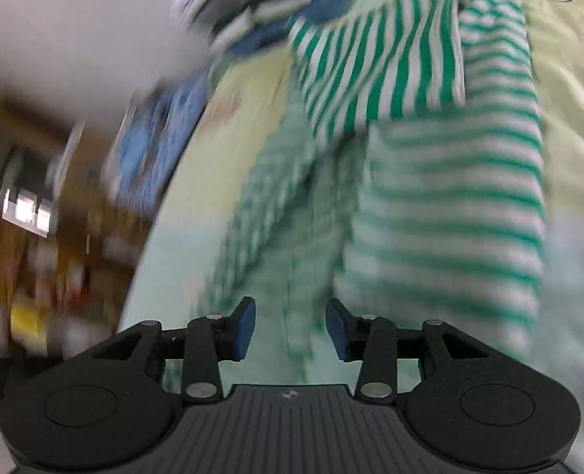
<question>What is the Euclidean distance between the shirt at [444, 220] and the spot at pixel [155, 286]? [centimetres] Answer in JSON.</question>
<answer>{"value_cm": 40.3}</answer>
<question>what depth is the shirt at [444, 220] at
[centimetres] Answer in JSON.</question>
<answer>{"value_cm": 15.4}</answer>
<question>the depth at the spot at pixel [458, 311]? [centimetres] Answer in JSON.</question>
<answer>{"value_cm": 13.4}</answer>
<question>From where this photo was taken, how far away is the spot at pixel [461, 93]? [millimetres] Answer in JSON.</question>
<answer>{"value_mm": 162}</answer>
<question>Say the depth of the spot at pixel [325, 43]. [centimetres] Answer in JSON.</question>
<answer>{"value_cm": 28.4}</answer>
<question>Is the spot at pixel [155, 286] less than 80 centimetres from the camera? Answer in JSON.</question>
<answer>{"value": true}</answer>
